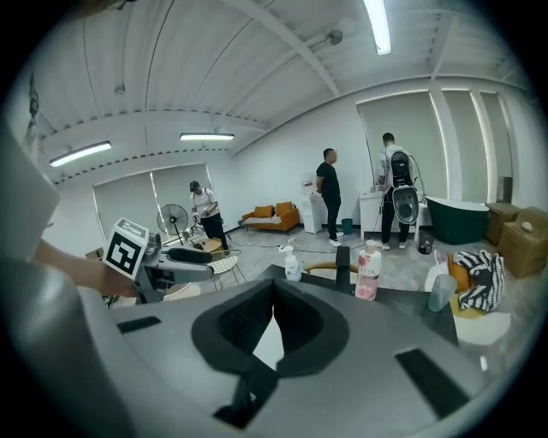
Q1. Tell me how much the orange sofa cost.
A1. Can't tell from the photo.

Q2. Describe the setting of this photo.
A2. It is a bright indoor room with white walls, a sloping white ceiling and strip lights.

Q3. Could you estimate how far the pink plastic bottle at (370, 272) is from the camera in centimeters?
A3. 29 centimetres

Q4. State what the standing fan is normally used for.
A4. Moving air to cool people.

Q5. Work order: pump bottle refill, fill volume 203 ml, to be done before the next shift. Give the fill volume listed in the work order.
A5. 203 ml

